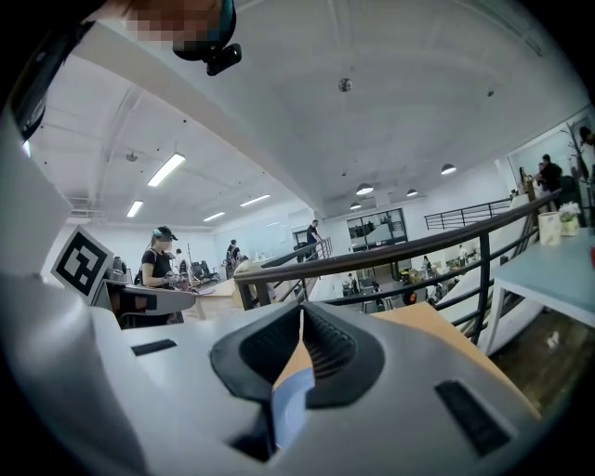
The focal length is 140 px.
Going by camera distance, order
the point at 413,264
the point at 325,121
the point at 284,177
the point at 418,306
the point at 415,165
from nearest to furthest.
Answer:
the point at 418,306
the point at 284,177
the point at 325,121
the point at 415,165
the point at 413,264

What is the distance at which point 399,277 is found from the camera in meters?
5.635

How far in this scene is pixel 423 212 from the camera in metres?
5.480

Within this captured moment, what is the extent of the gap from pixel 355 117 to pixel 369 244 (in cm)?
552.9

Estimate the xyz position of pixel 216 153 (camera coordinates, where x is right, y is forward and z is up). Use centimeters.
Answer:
(-212.9, 285.2, 198.8)

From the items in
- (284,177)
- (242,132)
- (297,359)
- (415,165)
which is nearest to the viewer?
(297,359)

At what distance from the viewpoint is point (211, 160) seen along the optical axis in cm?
299.6

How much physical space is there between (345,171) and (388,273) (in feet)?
17.298

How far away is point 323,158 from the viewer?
11.934 ft

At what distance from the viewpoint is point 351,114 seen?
2.256 meters

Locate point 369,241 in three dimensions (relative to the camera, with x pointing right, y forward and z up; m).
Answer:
(3.288, 6.447, -0.344)

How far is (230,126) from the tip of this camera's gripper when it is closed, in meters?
1.360

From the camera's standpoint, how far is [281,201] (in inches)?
209.48

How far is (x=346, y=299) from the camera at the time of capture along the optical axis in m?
0.671

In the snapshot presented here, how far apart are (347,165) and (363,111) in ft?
6.271

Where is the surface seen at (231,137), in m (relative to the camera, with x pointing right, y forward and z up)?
(-0.627, 1.020, 0.866)

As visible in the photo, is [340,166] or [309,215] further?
[309,215]

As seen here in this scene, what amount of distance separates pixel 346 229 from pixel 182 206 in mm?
7422

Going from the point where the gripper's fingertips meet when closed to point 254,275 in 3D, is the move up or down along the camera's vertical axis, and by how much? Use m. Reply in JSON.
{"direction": "down", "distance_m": 0.188}

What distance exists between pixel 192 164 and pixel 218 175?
3.020 ft

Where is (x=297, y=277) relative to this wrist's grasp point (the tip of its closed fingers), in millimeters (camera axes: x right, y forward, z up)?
(-20, 596, -171)

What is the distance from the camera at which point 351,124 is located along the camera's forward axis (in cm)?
250.6

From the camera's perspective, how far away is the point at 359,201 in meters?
6.129

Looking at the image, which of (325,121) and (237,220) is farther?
(237,220)

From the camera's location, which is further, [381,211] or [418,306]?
[381,211]

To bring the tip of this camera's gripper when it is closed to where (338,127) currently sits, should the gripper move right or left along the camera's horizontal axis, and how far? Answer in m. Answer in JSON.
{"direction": "right", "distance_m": 0.818}

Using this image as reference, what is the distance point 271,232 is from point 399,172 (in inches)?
217.75
